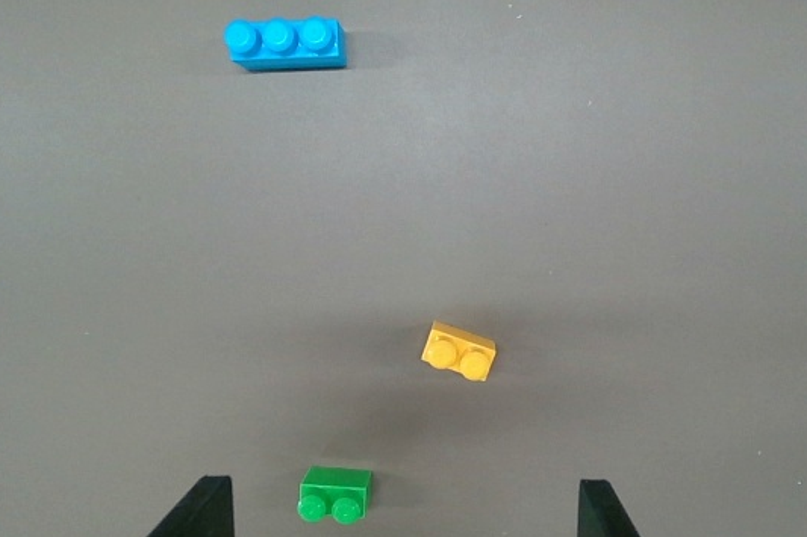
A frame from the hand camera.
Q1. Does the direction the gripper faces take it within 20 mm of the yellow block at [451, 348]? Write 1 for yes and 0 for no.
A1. 0

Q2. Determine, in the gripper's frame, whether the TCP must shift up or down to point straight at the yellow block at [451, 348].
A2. Down.

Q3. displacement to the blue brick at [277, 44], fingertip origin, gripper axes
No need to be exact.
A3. 129 mm left, then 221 mm up, then 340 mm forward.

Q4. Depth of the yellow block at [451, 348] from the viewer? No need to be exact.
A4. ~520 mm.

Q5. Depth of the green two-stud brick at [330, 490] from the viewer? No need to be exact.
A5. ~547 mm.

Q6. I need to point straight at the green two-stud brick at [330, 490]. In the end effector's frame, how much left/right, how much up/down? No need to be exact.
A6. 97 mm left, then 176 mm down.

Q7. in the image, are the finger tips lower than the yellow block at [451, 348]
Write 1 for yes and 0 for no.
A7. 1.

